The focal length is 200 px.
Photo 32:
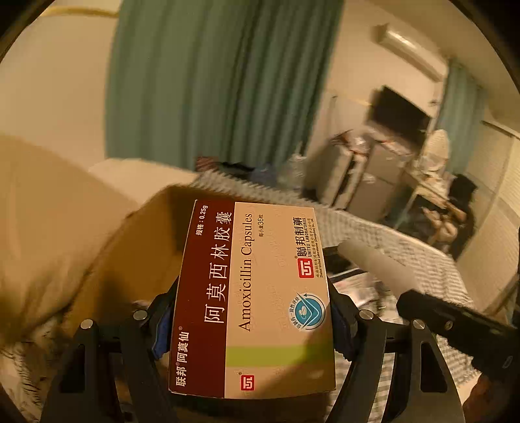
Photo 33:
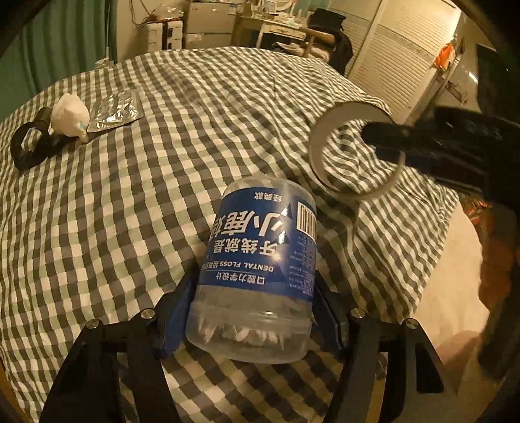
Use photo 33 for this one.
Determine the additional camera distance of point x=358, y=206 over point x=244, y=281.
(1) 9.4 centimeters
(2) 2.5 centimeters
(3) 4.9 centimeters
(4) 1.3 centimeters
1
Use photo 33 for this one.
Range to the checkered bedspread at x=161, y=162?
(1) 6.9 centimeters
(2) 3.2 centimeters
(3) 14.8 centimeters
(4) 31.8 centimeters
3
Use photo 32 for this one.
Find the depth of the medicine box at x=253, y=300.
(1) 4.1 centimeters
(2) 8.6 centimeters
2
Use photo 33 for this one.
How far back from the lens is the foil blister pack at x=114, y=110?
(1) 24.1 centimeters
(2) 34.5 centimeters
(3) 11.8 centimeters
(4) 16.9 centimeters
4
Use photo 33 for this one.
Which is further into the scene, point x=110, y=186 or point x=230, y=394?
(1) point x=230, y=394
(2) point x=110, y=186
2
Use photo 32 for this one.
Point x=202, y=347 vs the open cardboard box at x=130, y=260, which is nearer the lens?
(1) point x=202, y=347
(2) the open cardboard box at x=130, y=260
1
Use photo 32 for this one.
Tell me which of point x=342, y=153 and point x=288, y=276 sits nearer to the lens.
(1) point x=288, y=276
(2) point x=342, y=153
1
